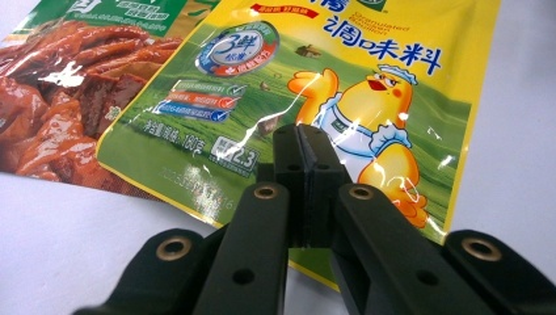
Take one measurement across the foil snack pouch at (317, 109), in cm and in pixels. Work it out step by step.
Physical size ≈ 15.6 cm
Edges: (138, 96), (472, 122)
Size in pixels = sqrt((472 - 138)^2 + (122 - 96)^2) = 335 px
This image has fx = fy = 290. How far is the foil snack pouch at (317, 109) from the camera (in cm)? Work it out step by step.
Depth = focal length * physical size / size in pixels = 290 * 15.6 / 335 = 13.5 cm
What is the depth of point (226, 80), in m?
0.127
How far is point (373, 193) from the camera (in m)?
0.074
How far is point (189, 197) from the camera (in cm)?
11.2
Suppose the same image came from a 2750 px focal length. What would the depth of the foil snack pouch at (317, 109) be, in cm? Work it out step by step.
Depth = focal length * physical size / size in pixels = 2750 * 15.6 / 335 = 128.1 cm
